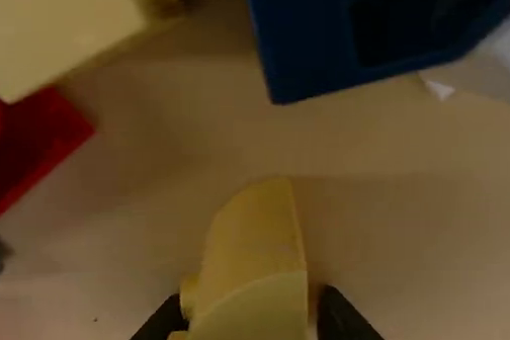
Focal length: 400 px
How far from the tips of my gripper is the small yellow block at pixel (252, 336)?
3.1 centimetres
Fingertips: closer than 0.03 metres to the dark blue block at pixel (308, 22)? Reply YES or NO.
NO
